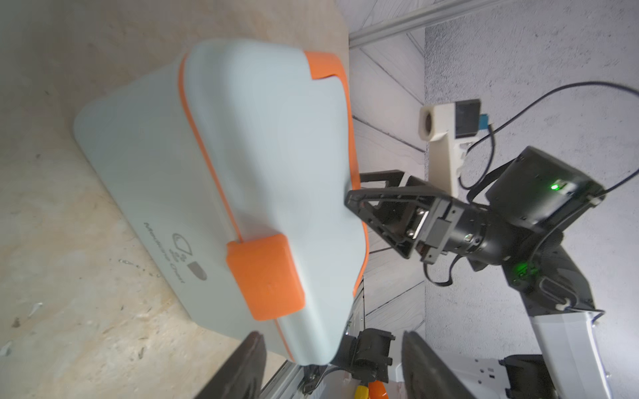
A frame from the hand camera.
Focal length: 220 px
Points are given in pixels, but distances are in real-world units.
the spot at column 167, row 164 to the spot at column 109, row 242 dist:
0.104 m
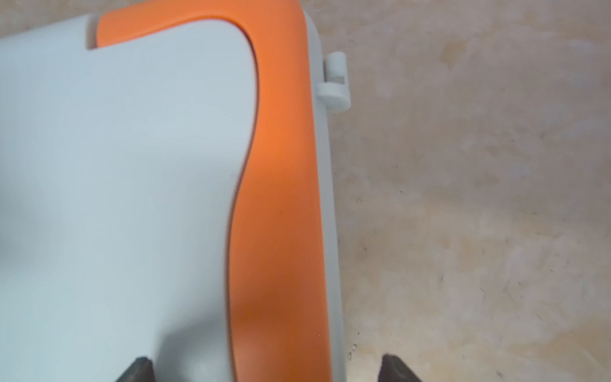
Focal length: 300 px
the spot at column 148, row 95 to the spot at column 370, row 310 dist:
0.197 m
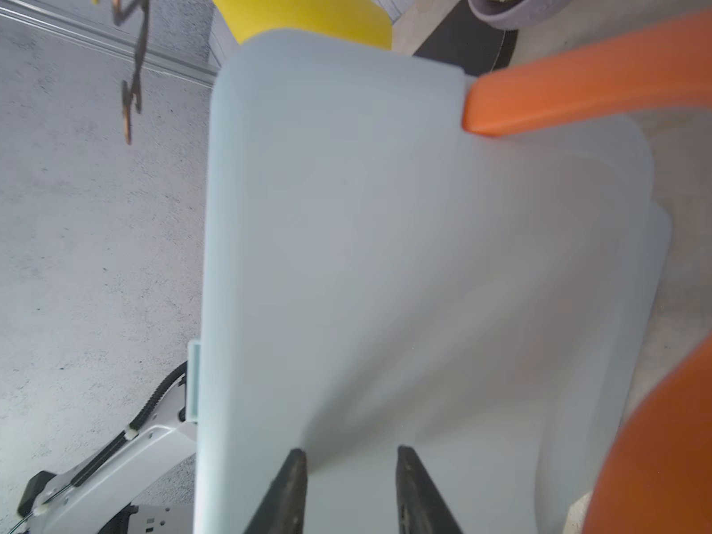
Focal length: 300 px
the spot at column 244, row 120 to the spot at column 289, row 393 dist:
0.072 m
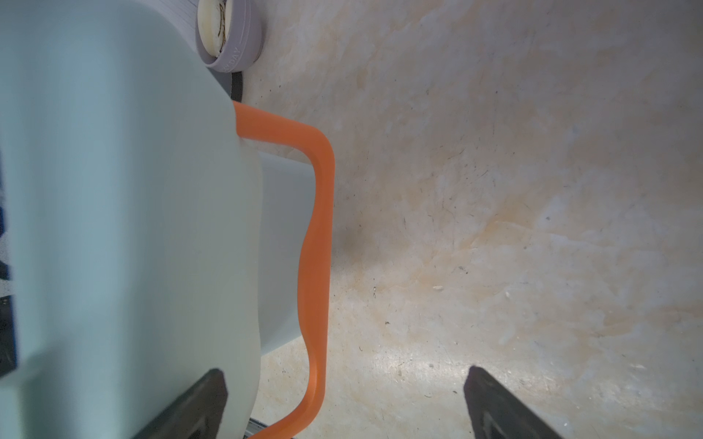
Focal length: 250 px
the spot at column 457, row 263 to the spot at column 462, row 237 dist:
0.022 m
